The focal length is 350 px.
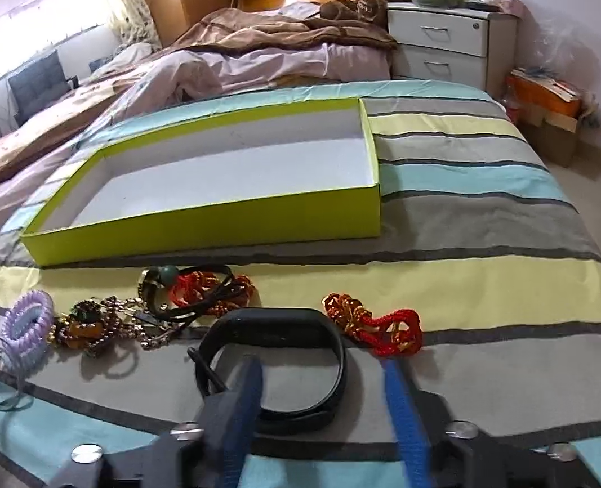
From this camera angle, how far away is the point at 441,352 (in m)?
0.135

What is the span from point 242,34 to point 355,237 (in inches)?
46.99

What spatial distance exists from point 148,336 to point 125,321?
17 mm

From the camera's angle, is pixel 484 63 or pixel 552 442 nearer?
pixel 552 442

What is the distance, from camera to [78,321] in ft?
0.526

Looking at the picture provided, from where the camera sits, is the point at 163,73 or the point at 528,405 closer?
the point at 528,405

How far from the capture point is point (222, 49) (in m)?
0.950

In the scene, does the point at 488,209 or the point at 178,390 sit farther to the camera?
the point at 488,209

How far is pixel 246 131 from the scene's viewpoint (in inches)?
12.20

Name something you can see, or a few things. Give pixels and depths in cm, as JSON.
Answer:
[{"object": "black wristband", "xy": [278, 368], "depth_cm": 14.3}]

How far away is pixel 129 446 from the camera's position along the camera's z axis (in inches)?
4.73

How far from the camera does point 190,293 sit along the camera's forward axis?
0.546ft

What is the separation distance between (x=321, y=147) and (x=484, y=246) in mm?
161

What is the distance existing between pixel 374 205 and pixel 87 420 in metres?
0.186

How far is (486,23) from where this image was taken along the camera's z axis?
84.9 centimetres

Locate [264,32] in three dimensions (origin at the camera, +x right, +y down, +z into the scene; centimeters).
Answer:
(-15.8, -87.7, 123.6)

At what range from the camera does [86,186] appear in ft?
1.004

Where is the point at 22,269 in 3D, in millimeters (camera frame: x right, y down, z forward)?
(-253, 15, 240)
